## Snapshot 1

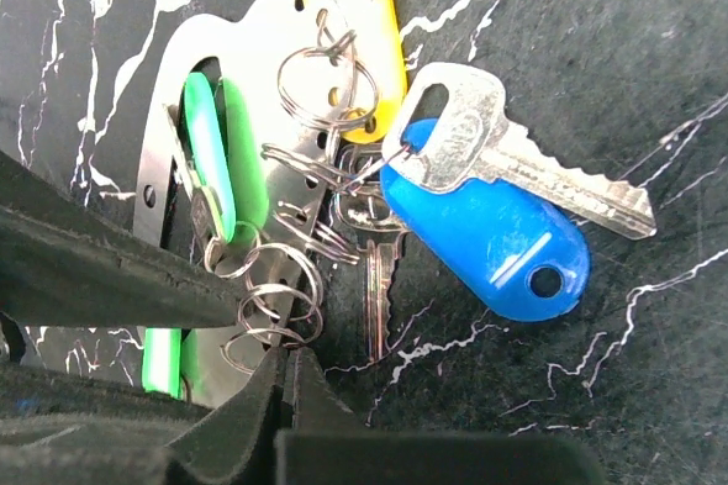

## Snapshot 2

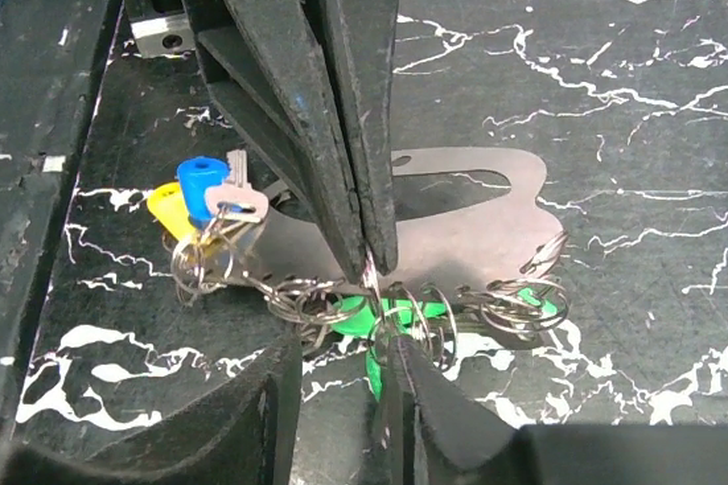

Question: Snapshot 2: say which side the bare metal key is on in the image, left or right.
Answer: Left.

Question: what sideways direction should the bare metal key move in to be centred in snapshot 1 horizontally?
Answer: Left.

